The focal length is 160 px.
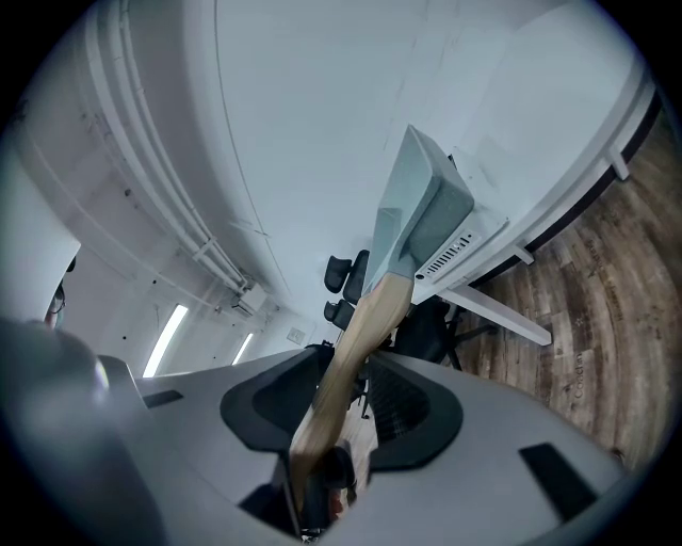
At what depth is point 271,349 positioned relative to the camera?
18.342ft

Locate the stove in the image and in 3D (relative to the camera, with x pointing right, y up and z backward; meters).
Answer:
[459,255], at (0.241, 0.033, -0.279)

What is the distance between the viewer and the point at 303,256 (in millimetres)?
2016

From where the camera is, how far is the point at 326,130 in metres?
0.703

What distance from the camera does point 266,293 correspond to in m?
5.016

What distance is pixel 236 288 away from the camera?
315.4cm

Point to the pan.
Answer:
[422, 212]

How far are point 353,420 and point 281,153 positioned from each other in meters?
3.640

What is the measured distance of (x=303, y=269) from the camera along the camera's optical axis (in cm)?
235.3

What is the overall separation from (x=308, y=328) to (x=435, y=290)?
5957 mm

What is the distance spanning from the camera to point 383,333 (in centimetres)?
10.0

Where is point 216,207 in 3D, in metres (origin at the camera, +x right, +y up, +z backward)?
(-1.792, 0.933, -1.877)

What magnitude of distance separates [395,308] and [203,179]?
250.9 centimetres

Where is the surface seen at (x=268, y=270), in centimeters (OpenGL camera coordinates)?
(-147.0, 3.2, -306.0)

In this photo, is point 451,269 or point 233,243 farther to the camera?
point 233,243

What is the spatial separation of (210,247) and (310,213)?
1.736 metres

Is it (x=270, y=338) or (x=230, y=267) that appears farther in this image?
(x=270, y=338)

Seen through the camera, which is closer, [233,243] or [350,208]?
[350,208]

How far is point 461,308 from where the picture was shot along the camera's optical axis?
1157 millimetres

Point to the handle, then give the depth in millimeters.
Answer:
[352,351], 101 millimeters
